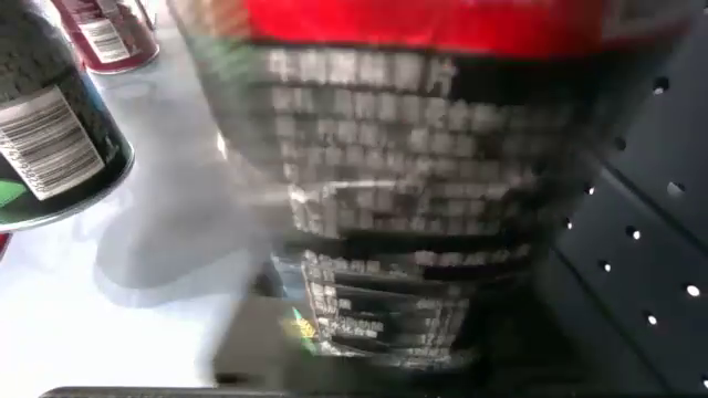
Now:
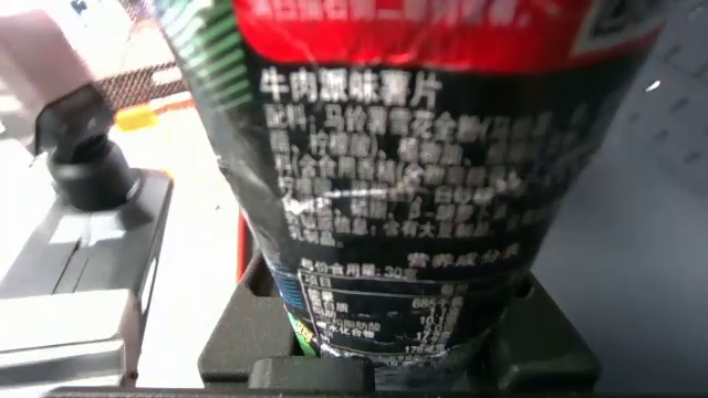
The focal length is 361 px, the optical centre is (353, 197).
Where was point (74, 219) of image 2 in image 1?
out of view
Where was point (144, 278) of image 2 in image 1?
out of view
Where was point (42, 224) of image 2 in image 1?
out of view
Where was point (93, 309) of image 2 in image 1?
out of view
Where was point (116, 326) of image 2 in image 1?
out of view
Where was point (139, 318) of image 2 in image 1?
out of view
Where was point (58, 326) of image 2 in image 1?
out of view
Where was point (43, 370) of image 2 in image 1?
out of view
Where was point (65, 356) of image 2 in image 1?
out of view
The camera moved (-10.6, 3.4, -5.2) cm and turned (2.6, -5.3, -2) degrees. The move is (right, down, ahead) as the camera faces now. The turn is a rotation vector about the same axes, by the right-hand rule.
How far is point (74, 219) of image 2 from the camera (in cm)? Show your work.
Same point in image 1: out of view, so can't triangulate
Depth ≈ 43.2 cm
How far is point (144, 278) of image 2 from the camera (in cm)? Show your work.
Same point in image 1: out of view, so can't triangulate
Depth ≈ 40.1 cm
